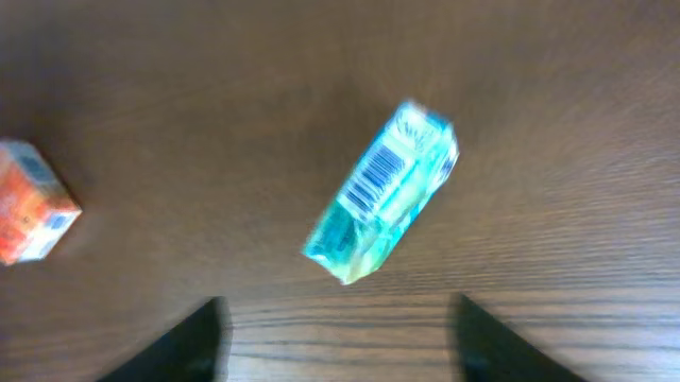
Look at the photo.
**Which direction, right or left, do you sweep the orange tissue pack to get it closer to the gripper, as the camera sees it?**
right

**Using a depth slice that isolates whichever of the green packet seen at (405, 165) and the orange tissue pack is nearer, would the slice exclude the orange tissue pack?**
yes

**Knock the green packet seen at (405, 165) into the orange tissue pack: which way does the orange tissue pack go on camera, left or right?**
left

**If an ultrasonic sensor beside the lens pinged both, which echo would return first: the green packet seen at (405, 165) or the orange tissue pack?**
the green packet

